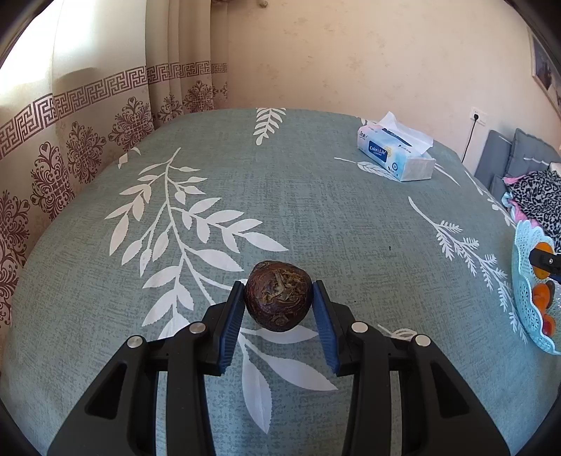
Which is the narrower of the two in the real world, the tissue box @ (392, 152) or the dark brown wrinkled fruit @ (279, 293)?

The dark brown wrinkled fruit

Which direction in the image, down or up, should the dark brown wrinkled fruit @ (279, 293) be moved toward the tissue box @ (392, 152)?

Up

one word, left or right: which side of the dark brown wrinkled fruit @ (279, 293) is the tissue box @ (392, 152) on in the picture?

Right

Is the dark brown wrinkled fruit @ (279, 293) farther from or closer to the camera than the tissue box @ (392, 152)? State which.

Closer

